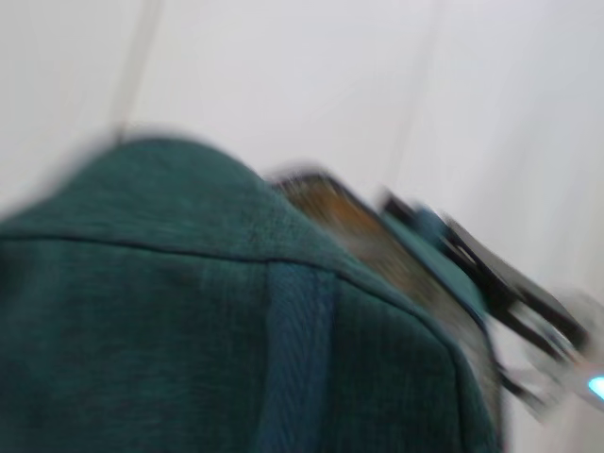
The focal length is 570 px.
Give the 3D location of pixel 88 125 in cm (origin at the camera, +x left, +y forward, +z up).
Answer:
(15.2, 42.6, 7.7)

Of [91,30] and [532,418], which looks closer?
[91,30]

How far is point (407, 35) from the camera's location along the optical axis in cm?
68.9

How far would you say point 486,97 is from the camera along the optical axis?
0.85m

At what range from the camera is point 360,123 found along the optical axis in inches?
25.62

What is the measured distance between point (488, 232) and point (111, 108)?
0.66 metres

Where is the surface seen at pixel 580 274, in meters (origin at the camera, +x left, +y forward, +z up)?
(-0.618, 1.260, -0.098)

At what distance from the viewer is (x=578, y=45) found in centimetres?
106.9

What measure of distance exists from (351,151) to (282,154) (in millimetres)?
109

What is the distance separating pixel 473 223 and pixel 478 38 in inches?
10.48

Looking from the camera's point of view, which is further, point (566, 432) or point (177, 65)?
point (566, 432)

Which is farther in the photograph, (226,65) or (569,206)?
(569,206)

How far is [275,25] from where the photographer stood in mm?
541

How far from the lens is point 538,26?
939 mm

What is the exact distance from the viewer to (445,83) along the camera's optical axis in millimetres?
766

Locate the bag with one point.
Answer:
(189, 331)

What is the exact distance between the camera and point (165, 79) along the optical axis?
0.47 metres

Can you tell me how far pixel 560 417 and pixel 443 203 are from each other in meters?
0.76
